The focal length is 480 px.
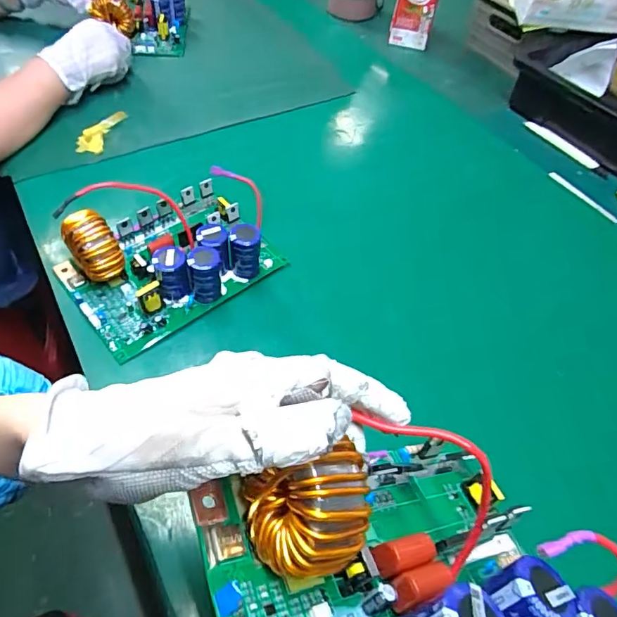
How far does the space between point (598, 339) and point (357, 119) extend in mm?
450

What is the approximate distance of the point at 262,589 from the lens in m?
0.212

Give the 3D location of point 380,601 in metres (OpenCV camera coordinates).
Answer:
(0.032, 0.130, 0.218)

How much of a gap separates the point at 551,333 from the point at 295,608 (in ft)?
1.838

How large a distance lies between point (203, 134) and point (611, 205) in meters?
0.535

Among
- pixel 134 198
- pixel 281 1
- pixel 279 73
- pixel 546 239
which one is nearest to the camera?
pixel 134 198

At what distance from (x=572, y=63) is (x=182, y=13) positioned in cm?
63.6

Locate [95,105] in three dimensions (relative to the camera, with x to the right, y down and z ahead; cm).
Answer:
(-30.1, -28.6, 64.8)

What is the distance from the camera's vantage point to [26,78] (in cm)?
56.3

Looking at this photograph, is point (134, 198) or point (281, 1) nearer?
point (134, 198)

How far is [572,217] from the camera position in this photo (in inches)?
24.81

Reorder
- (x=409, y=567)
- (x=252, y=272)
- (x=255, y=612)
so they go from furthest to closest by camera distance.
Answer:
(x=252, y=272) > (x=409, y=567) > (x=255, y=612)

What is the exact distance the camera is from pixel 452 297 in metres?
0.702

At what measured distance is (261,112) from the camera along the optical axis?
0.661 metres

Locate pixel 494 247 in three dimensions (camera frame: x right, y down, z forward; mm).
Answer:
(258, -85, 677)

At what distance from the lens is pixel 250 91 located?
0.703 metres

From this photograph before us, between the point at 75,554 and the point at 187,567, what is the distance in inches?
32.07

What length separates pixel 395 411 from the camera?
0.743 ft

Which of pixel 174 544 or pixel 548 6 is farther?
pixel 548 6

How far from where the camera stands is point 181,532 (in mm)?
344

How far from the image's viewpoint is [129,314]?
44.0 centimetres

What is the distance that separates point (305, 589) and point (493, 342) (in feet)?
1.765

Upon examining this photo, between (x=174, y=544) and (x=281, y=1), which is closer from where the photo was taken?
(x=174, y=544)
